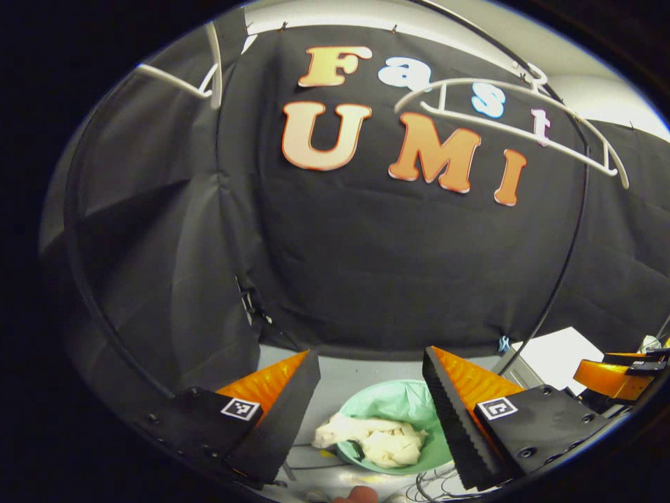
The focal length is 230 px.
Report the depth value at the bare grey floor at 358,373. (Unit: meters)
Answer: 0.953 meters.
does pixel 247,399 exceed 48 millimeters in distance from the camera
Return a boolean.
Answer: True
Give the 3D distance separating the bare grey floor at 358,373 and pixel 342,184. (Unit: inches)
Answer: 38.7 inches.
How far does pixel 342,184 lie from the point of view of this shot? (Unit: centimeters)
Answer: 81.6 centimeters.
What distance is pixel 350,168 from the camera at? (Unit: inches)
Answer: 31.0 inches.
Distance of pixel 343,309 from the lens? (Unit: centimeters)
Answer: 100.2 centimeters.
